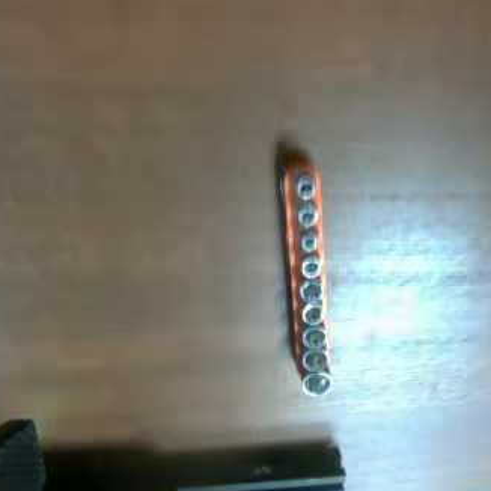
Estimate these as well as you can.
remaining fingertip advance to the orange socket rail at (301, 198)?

132 millimeters

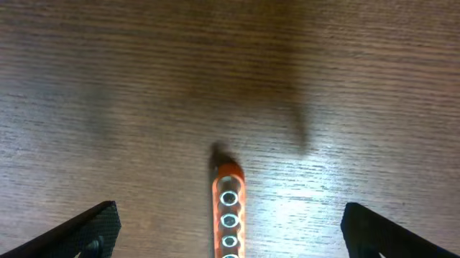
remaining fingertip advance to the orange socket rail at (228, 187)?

16 millimeters

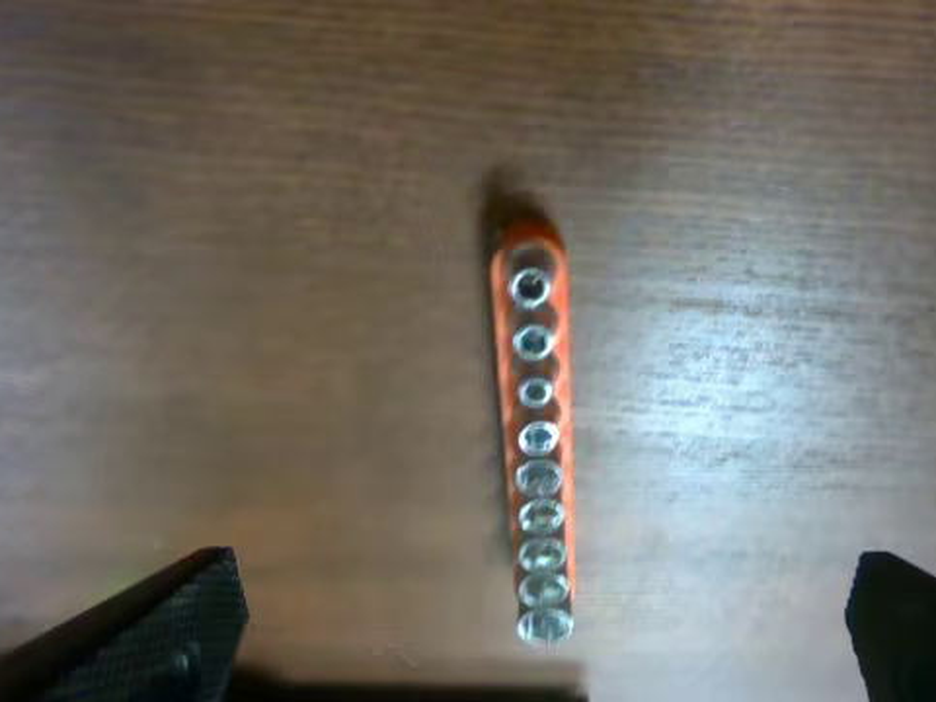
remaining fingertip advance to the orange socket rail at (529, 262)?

56 millimeters

